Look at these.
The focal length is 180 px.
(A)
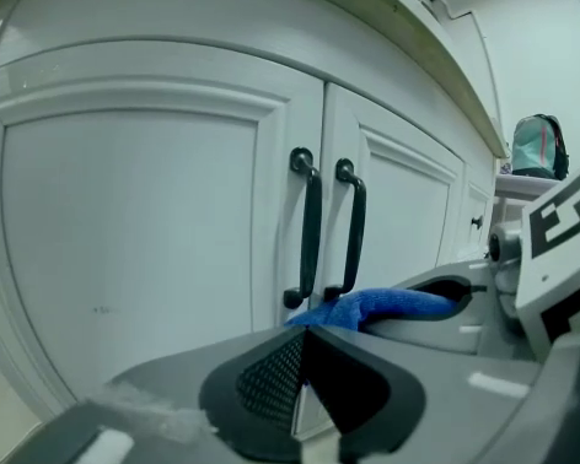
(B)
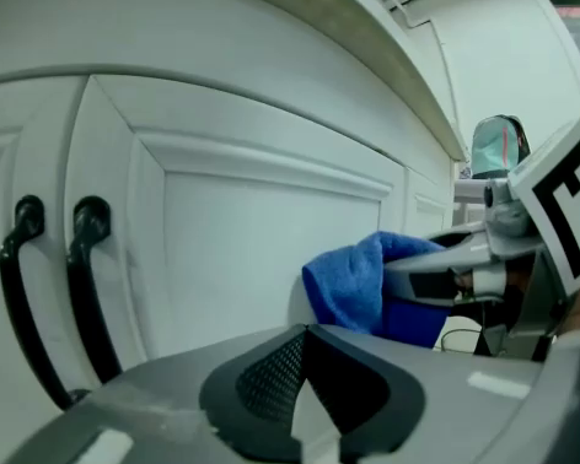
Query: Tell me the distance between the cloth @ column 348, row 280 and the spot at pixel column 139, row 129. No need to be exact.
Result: Approx. 15 centimeters
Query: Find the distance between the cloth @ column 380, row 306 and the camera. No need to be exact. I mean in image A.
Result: Approx. 12 centimeters
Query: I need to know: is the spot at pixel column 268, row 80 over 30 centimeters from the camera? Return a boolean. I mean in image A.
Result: False
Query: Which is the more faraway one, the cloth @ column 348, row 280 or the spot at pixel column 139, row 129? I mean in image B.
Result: The cloth @ column 348, row 280
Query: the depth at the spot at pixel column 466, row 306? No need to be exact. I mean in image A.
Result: Approx. 8 centimeters
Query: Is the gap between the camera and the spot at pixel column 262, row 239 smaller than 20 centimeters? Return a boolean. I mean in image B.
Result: True
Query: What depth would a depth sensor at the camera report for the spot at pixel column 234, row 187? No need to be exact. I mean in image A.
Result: Approx. 12 centimeters
